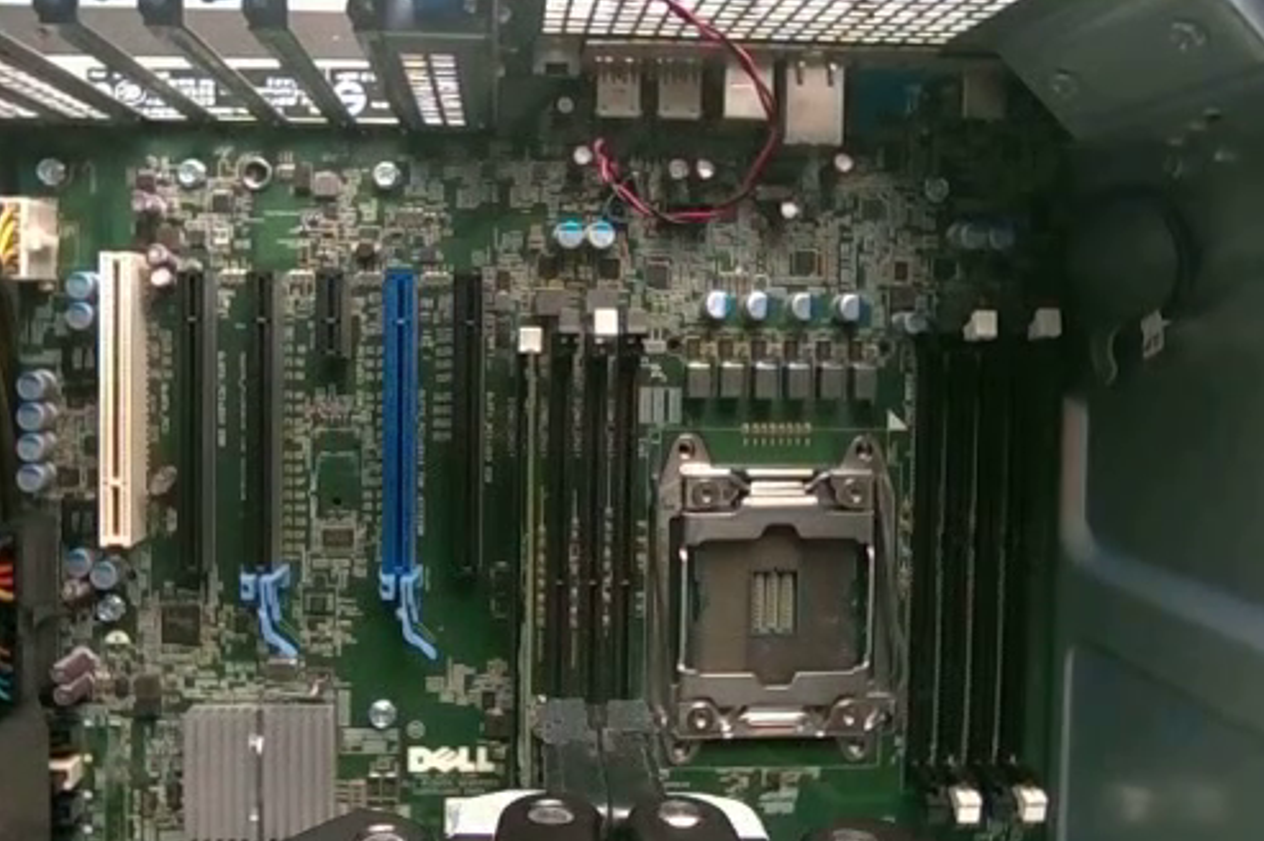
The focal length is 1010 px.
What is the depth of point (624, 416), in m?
0.313
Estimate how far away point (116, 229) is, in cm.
30.6
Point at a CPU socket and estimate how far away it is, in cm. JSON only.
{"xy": [780, 593], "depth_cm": 31.6}
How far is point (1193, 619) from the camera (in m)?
0.261
